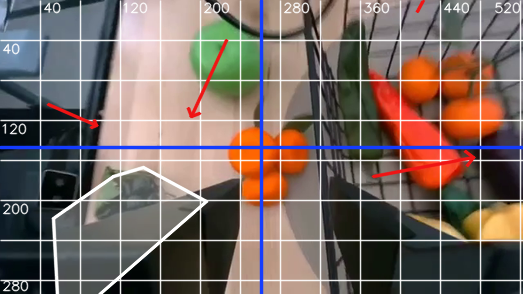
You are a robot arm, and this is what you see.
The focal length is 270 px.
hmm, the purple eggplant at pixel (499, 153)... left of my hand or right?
right
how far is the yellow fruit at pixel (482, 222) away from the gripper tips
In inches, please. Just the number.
6.6
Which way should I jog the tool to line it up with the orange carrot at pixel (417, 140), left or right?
right
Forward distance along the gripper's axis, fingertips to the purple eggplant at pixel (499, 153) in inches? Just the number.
3.8
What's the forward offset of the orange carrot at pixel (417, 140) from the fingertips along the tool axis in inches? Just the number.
4.3
